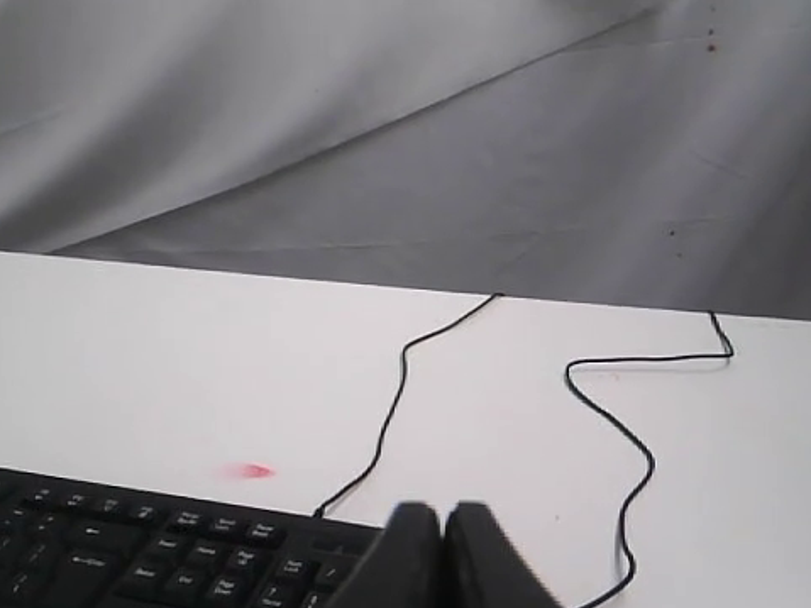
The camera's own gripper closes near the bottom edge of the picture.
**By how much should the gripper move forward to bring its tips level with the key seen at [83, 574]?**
Something like 21 centimeters.

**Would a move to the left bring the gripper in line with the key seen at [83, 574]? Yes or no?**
yes

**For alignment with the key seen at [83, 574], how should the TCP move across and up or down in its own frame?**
Shift 15 centimeters left and 13 centimeters down.

